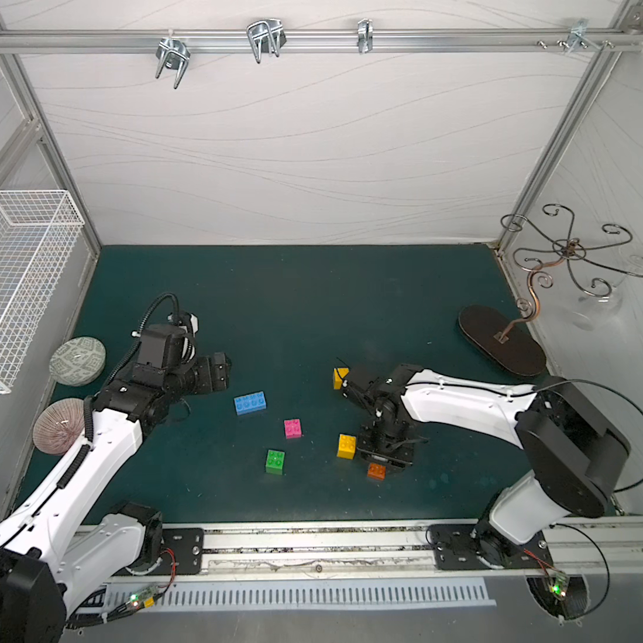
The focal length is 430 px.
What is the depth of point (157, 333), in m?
0.625
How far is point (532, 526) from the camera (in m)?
0.583
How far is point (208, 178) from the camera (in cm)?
108.6
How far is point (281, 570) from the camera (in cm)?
73.7
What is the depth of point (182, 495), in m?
0.814
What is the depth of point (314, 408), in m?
0.922
